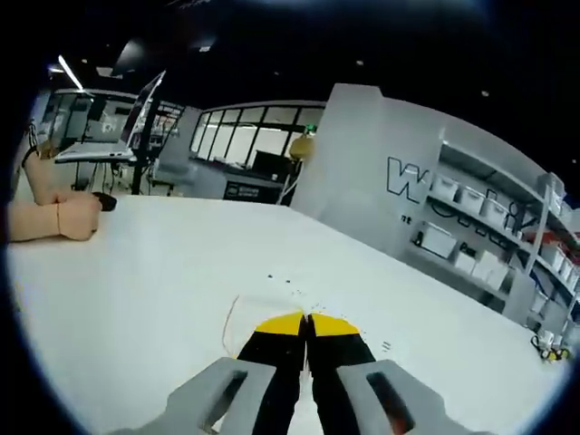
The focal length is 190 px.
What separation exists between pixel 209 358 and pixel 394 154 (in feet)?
8.654

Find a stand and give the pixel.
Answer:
(96, 159)

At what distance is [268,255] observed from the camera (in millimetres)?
417

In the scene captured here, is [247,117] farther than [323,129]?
Yes

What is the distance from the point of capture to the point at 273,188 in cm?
253.9

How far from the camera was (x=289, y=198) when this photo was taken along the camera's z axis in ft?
9.163

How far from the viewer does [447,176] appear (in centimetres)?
182.1

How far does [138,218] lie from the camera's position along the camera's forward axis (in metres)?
0.320

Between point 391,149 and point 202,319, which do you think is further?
point 391,149

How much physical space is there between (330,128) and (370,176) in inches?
35.99

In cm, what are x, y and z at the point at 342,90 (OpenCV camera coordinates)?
(63.0, -205.7, 233.5)

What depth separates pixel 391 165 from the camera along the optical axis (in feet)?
7.227

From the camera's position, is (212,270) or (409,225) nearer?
(212,270)

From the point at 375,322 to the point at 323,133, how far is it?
2.729 m

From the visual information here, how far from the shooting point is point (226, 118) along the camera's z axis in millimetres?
4425

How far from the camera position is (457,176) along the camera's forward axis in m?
1.746

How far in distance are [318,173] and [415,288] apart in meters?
2.353

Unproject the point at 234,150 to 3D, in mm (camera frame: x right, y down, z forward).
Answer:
(-1647, -1851, 4306)

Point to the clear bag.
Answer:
(236, 313)
